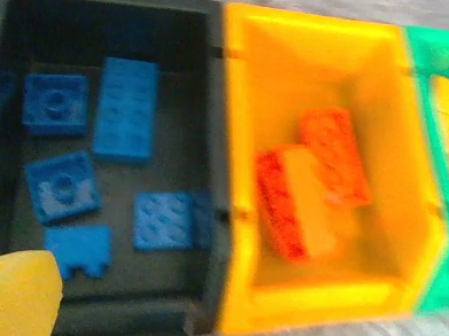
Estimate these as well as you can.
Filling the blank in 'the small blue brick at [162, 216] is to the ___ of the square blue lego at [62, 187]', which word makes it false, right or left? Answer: left
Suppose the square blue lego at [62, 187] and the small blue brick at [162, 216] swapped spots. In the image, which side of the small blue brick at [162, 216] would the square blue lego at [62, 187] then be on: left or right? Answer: right
